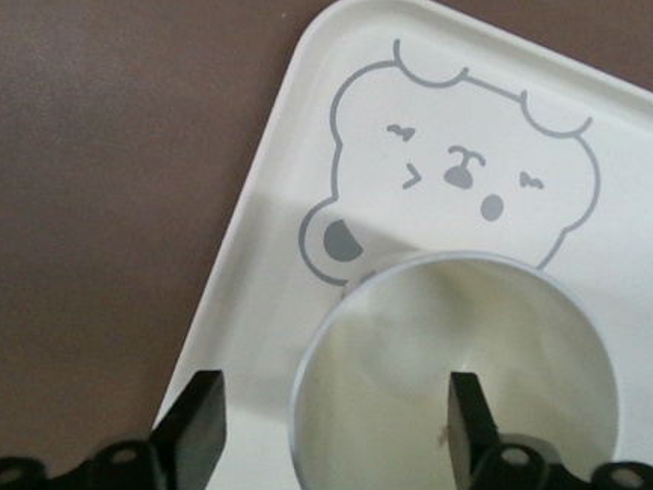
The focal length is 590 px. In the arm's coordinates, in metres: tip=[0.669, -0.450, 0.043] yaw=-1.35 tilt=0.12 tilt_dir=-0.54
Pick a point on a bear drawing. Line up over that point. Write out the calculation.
Bear drawing: pixel (457, 169)
Where the gripper would land: (333, 403)
Offset right in the image ≈ 0.047 m
Offset up in the image ≈ 0.071 m
Image right, in the arm's axes = (cos(yaw), sin(yaw)) = (cos(-1.35), sin(-1.35)) = (0.219, -0.976)
Image up, in the arm's axes = (-sin(yaw), cos(yaw)) = (0.976, 0.219)
Move = offset right × image right + offset up × image up = 0.047 × (0.219, -0.976) + 0.071 × (0.976, 0.219) = (0.080, -0.030) m
Target = tip + move = (0.669, -0.450) + (0.080, -0.030) = (0.749, -0.480) m
Distance to move = √(0.080² + (-0.030)²) = 0.085 m
Already lined up (within 0.02 m)? 0.085 ≥ 0.02, so no
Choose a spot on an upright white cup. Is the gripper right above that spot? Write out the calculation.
Upright white cup: pixel (389, 433)
Where the gripper would land: (333, 403)
Offset right in the image ≈ 0.018 m
Offset up in the image ≈ -0.013 m
Image right, in the arm's axes = (cos(yaw), sin(yaw)) = (cos(-1.35), sin(-1.35)) = (0.219, -0.976)
Image up, in the arm's axes = (-sin(yaw), cos(yaw)) = (0.976, 0.219)
Move = offset right × image right + offset up × image up = 0.018 × (0.219, -0.976) + (-0.013) × (0.976, 0.219) = (-0.009, -0.020) m
Target = tip + move = (0.669, -0.450) + (-0.009, -0.020) = (0.660, -0.470) m
Distance to move = √((-0.009)² + (-0.020)²) = 0.022 m
Lined up (within 0.02 m)? 0.022 ≥ 0.02, so no
